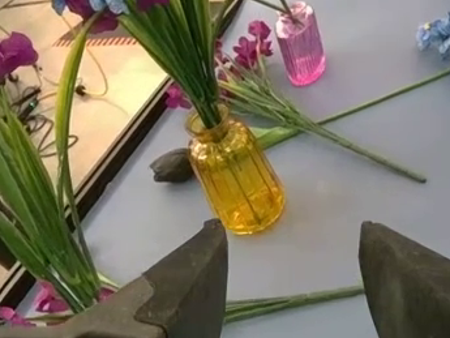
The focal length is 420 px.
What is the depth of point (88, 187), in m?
0.472
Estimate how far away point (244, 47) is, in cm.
53.5
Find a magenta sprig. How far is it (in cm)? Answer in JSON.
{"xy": [247, 51], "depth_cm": 53.2}
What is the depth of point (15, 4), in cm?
422.7
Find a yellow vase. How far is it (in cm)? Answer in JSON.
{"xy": [234, 175], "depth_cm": 33.3}
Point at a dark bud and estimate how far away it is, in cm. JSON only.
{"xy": [172, 165], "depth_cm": 43.7}
